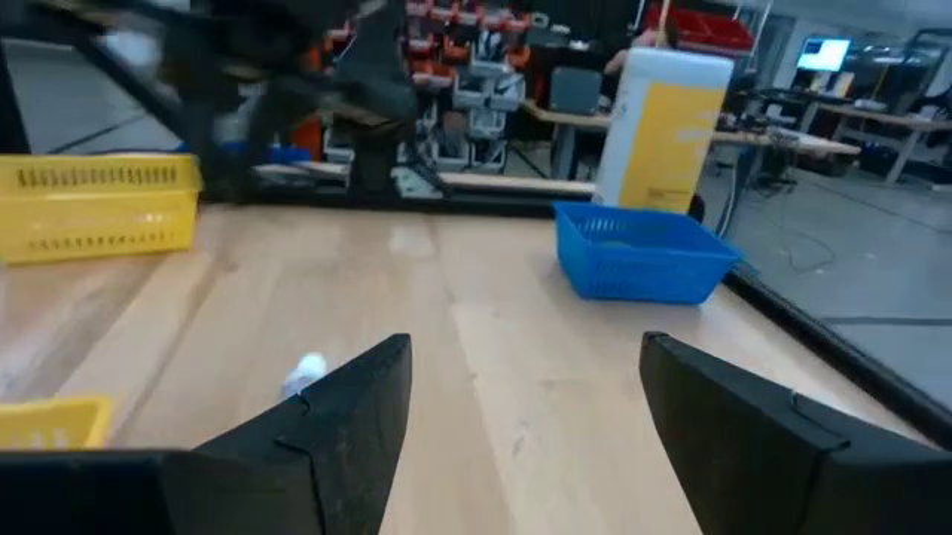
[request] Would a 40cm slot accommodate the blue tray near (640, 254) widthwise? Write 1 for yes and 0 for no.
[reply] 1
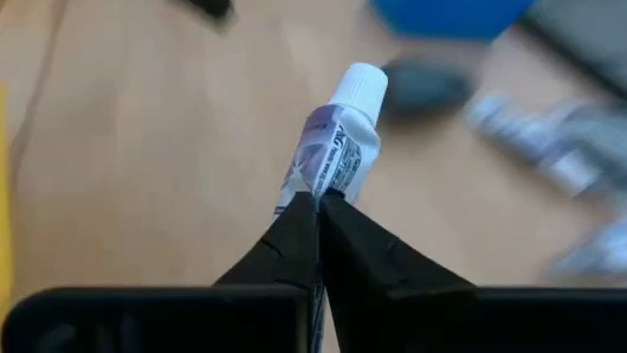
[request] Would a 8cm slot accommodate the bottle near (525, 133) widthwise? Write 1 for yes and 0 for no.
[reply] 1
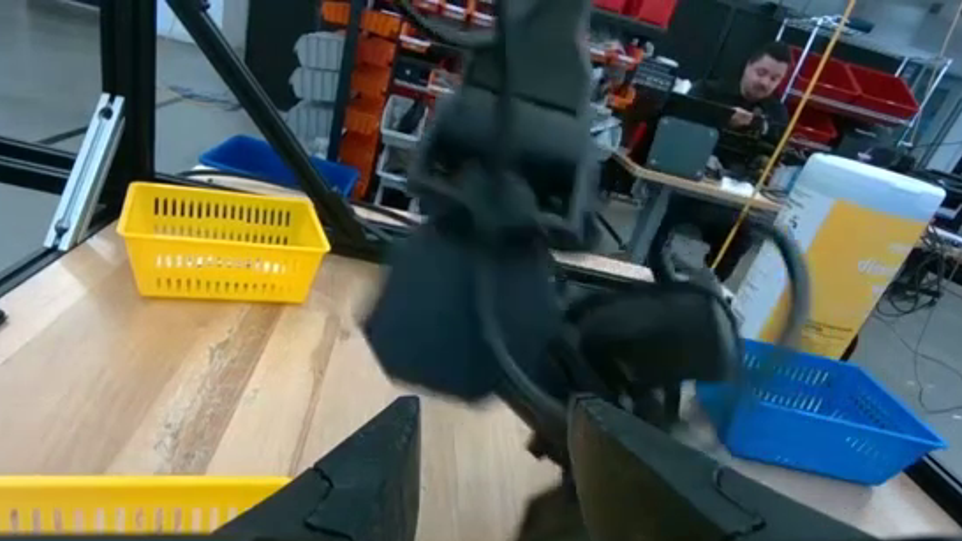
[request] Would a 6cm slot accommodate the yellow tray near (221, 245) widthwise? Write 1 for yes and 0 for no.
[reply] 0
